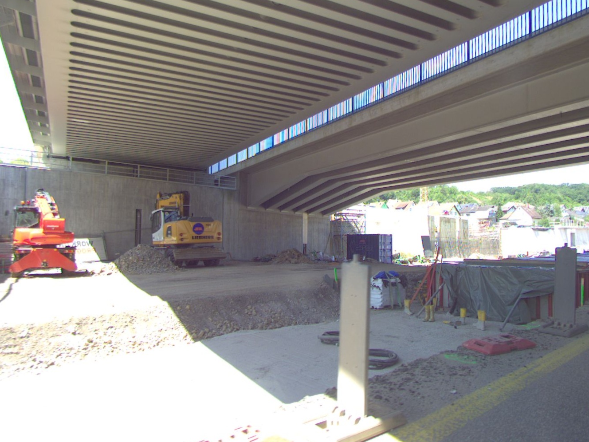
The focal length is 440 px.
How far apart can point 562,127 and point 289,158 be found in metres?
16.6

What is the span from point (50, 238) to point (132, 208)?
12.7 metres

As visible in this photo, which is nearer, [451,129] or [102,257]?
[451,129]

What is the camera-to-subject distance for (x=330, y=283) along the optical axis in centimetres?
1448

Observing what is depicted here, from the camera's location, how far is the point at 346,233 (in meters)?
41.8

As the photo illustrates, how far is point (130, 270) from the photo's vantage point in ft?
59.9

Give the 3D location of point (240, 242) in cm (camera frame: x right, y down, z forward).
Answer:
(-438, 168, 3578)

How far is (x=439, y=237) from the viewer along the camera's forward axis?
5408 cm

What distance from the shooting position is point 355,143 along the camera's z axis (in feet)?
77.9

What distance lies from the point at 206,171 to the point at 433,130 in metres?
20.8

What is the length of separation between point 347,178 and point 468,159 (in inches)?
353

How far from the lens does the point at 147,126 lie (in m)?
22.8

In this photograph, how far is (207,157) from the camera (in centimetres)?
3049

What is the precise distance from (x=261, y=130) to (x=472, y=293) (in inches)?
558

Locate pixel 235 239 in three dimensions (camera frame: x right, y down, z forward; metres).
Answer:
(-4.74, 1.46, 35.40)

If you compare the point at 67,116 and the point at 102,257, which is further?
the point at 102,257

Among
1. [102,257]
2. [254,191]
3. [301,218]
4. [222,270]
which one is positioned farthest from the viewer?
[301,218]

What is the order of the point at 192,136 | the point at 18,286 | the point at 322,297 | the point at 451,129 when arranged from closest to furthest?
the point at 322,297 → the point at 18,286 → the point at 451,129 → the point at 192,136

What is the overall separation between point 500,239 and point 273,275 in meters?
60.7

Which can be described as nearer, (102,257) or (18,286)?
(18,286)

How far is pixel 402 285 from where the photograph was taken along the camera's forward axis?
13.7 m

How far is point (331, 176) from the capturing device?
96.0 feet

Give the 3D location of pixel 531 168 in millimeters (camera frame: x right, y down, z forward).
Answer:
(12839, -2732, 23966)
